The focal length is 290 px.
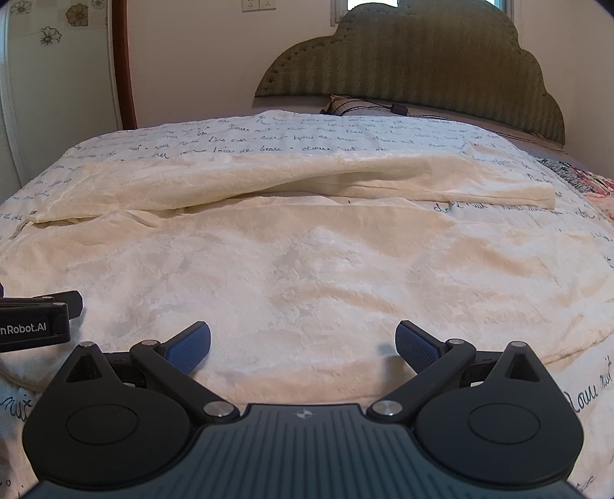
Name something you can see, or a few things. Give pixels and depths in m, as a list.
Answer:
- green scalloped upholstered headboard (415, 65): 1.140 m
- cream plush towel (307, 276): 0.200 m

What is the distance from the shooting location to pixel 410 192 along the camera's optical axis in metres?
0.314

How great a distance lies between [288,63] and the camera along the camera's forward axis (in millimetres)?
1179

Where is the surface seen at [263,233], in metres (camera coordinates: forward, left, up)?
(0.233, 0.034, 0.019)

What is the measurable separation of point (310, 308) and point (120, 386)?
0.429ft

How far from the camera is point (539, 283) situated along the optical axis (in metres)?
0.187

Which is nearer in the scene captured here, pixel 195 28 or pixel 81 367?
pixel 81 367

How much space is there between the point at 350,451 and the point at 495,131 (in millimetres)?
1602

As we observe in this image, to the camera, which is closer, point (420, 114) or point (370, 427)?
point (370, 427)

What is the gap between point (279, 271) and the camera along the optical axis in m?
0.205

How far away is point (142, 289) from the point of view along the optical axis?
187 mm

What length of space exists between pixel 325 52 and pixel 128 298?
1422 millimetres

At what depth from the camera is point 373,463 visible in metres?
0.041

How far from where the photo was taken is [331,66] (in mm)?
1183

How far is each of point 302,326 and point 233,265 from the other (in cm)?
7.5

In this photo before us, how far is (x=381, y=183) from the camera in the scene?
32.5cm

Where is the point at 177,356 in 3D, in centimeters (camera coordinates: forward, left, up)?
(9.9, 4.9, -3.8)

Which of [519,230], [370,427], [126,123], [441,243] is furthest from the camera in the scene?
[126,123]
